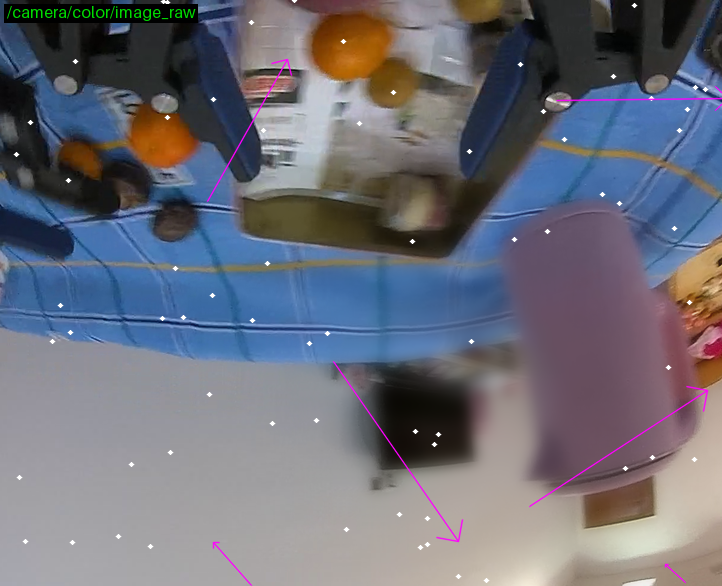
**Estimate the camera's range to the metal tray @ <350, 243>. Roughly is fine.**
Close to 0.24 meters.

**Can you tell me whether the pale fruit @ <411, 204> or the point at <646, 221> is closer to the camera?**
It looks like the pale fruit @ <411, 204> is nearer.

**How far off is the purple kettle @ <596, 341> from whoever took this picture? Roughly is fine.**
The camera is 0.22 meters from the purple kettle @ <596, 341>.

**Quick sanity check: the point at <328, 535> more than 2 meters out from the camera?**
No

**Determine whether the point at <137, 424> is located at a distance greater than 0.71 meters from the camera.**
Yes

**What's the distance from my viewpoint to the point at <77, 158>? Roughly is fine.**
0.18 meters, roughly.

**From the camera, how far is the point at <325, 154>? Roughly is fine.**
It's 0.22 meters away.

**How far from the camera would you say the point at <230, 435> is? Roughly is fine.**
Around 1.34 meters.

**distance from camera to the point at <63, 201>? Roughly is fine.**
Looks like 0.11 meters.

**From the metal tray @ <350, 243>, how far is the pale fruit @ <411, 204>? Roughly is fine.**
They're about 0.05 meters apart.

